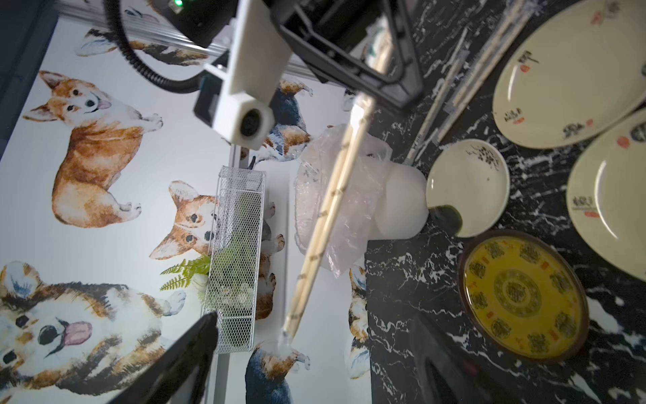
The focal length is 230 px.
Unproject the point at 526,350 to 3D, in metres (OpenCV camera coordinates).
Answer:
(0.260, 0.178, 0.279)

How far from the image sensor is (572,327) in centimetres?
24.2

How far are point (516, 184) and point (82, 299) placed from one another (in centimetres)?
86.6

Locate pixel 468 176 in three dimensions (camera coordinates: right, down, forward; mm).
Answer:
(256, -33, 380)

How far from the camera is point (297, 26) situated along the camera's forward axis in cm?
11.7

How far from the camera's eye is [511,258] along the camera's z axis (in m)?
0.305

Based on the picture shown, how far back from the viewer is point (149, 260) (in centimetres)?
57.1

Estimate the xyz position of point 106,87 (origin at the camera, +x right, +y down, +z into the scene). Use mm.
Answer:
(-606, -298, 652)

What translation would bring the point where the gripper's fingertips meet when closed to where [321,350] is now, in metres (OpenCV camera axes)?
(0.015, 0.351, 0.535)

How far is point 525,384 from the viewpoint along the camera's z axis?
0.285m

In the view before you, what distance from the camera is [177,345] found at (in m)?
0.074

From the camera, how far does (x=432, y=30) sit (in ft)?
1.621

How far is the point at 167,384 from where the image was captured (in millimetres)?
63

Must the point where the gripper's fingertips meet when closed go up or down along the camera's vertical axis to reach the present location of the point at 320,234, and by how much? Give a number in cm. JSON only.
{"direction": "up", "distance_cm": 3.1}

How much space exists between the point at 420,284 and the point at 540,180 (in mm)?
272

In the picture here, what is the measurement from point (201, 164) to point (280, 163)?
0.773 feet

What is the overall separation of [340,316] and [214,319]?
651mm

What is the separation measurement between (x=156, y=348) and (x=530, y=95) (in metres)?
0.837

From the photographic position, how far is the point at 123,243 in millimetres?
564

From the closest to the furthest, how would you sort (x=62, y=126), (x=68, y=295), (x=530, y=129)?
(x=530, y=129), (x=68, y=295), (x=62, y=126)

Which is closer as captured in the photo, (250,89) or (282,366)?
(250,89)

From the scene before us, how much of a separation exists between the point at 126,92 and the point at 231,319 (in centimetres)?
67.9

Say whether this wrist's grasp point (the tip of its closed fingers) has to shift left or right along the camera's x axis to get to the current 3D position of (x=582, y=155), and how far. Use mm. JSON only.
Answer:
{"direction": "right", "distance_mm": 279}

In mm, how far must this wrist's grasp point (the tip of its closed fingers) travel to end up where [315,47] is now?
126

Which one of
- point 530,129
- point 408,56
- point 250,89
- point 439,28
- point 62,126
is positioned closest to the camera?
point 408,56

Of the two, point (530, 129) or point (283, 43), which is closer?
point (283, 43)

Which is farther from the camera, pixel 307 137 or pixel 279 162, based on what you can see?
pixel 307 137
